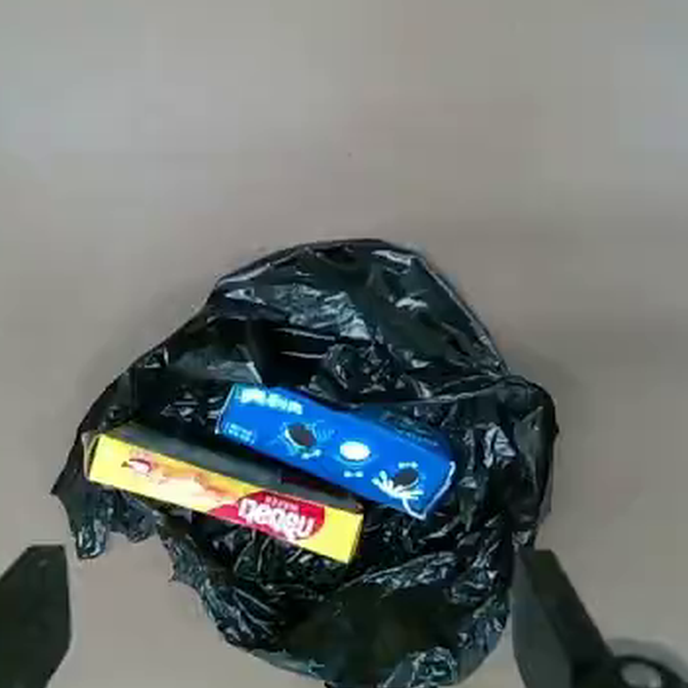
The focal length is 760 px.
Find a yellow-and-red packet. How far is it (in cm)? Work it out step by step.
Pixel: (133, 460)
Endpoints: (90, 444), (358, 531)
Apparent size = √((358 - 90)² + (531 - 444)²) = 282 px
Real size ≈ 20.4 cm
Depth = focal length × real size / apparent size = 760 × 20.4 / 282 = 55.0 cm
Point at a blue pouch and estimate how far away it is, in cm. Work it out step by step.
Pixel: (382, 456)
Endpoints: (230, 391), (448, 484)
Apparent size = √((448 - 230)² + (484 - 391)²) = 237 px
Real size ≈ 17.8 cm
Depth = focal length × real size / apparent size = 760 × 17.8 / 237 = 57.1 cm
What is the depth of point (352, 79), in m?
0.570
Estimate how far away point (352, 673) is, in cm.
59.5
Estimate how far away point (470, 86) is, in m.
0.570
